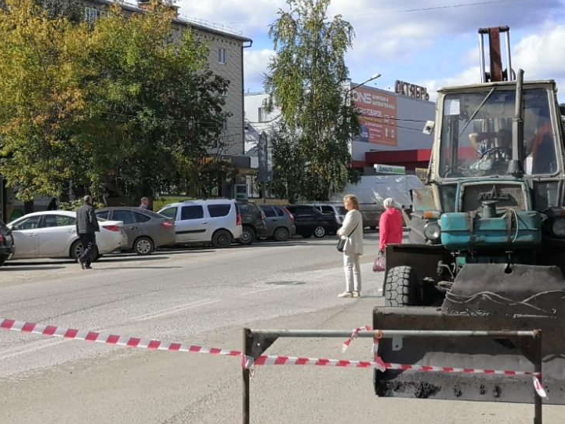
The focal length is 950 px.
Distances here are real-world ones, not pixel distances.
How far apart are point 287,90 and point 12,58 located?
1950 centimetres

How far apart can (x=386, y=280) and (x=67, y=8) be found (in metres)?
36.7

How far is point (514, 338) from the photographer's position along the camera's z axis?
6293mm

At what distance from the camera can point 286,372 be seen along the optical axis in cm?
880

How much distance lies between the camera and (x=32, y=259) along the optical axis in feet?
91.4

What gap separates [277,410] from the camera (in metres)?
7.24

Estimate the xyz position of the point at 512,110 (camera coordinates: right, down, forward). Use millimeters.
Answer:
(2395, -1068, 10051)

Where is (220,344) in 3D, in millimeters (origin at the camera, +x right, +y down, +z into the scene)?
(-672, 1421, 10285)

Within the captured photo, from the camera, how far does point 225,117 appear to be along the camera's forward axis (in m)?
43.1

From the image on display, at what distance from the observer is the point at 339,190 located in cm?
5102

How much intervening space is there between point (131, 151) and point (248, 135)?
44.1m

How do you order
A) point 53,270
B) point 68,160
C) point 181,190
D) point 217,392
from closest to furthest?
point 217,392 < point 53,270 < point 68,160 < point 181,190

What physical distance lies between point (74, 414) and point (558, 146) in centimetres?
562

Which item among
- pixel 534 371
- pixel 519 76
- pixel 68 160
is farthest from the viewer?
pixel 68 160

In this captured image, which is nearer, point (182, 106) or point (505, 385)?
point (505, 385)

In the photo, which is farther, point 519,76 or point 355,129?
point 355,129

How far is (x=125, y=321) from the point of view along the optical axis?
1227cm

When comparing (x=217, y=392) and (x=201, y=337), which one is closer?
(x=217, y=392)

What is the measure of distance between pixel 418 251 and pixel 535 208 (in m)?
1.21

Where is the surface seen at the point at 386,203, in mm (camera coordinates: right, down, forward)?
(1749, -153, 16206)

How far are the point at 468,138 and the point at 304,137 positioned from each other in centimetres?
4034

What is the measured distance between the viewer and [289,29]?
50191 millimetres

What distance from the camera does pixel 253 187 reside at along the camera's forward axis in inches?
2628
